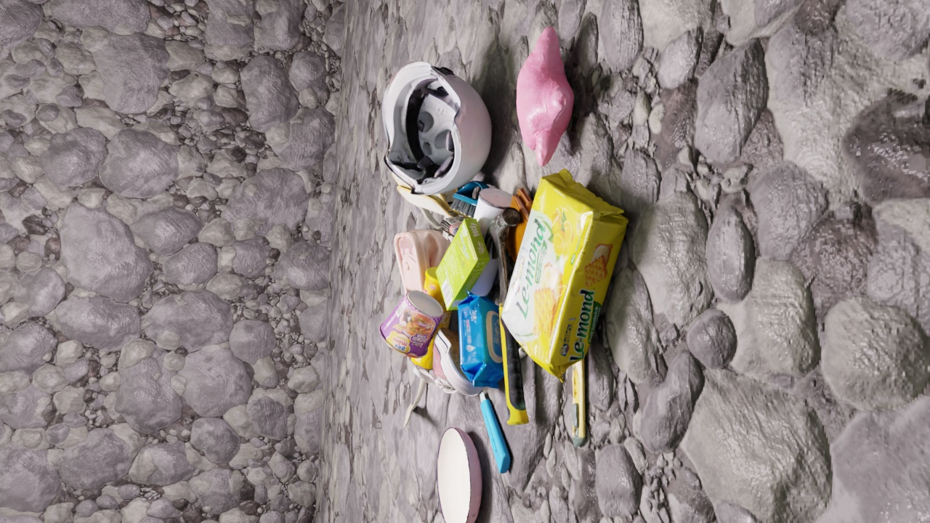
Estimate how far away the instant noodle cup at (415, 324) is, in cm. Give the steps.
Opposite edges: (433, 298), (394, 349)
True span across the line of sight ≈ 12.8 cm
Apparent span = √((433 − 394)² + (349 − 298)²) = 64 px
Focal length ≈ 670 px
Depth = focal length × true span ÷ apparent span = 670 × 12.8 ÷ 64 = 134.0 cm
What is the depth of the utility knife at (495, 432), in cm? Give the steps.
Opposite edges: (483, 391), (506, 472)
True span across the line of sight ≈ 14.3 cm
Apparent span = √((506 − 483)² + (472 − 391)²) = 84 px
Depth = focal length × true span ÷ apparent span = 670 × 14.3 ÷ 84 = 114.1 cm
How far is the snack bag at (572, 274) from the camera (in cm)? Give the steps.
Opposite edges: (588, 189), (534, 361)
True span across the line of sight ≈ 23.5 cm
Apparent span = √((588 − 534)² + (361 − 189)²) = 180 px
Depth = focal length × true span ÷ apparent span = 670 × 23.5 ÷ 180 = 87.5 cm
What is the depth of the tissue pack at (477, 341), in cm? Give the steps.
Opposite edges: (477, 295), (483, 387)
True span across the line of sight ≈ 15.1 cm
Apparent span = √((483 − 477)² + (387 − 295)²) = 92 px
Depth = focal length × true span ÷ apparent span = 670 × 15.1 ÷ 92 = 110.0 cm
